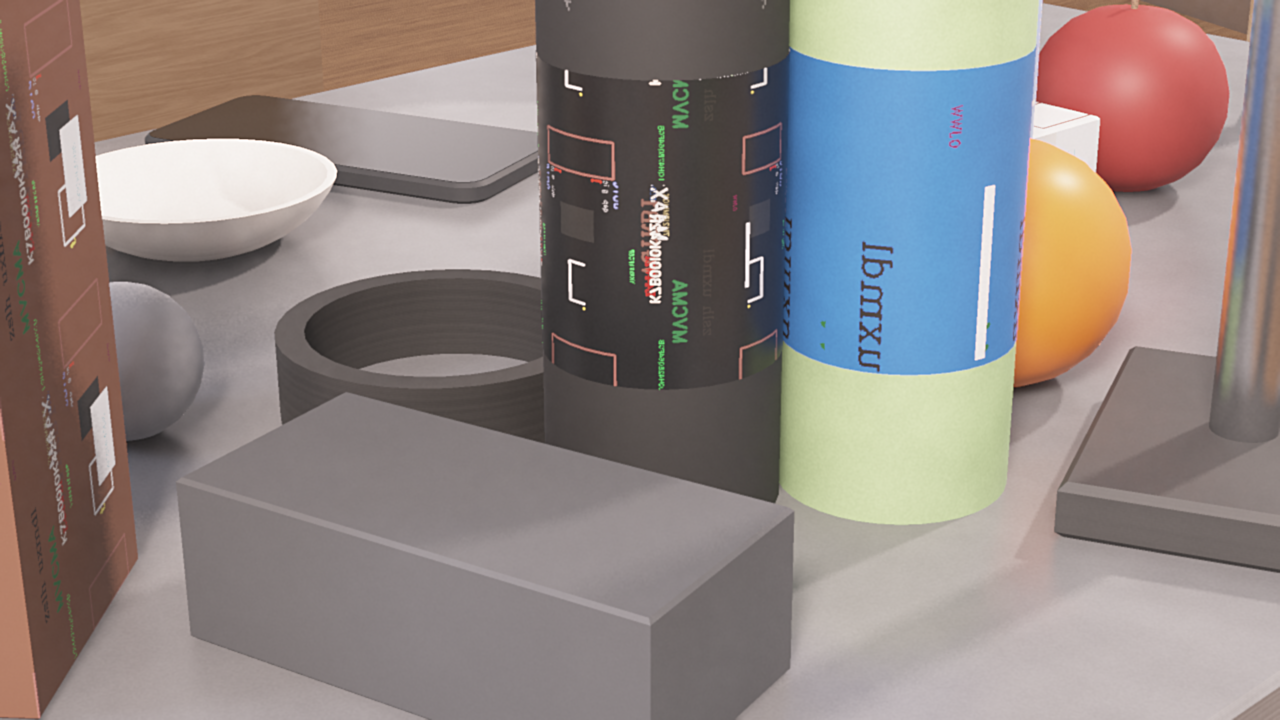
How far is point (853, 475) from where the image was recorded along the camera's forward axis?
1.701ft

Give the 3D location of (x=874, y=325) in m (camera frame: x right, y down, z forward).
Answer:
(0.056, -0.008, 0.502)

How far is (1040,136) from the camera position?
706 mm

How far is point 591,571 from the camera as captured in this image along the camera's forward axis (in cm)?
41.3

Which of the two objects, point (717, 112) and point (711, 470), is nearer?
point (717, 112)

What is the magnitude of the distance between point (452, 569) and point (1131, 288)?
1.088 feet

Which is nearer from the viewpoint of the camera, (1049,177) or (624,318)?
(624,318)

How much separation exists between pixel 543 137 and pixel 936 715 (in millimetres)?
163

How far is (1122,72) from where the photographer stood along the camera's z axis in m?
0.734

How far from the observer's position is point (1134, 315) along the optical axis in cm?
65.5

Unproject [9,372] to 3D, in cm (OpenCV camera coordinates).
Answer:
(-12.5, 0.2, 41.5)

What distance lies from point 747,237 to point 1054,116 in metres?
0.269

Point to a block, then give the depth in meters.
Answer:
(485,572), 0.414 meters

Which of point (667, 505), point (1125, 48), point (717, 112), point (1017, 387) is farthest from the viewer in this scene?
point (1125, 48)

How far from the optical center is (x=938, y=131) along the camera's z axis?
1.584ft

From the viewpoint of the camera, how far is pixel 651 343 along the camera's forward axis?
1.619ft

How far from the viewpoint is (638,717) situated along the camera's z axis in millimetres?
404

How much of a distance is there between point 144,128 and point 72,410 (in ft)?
6.797
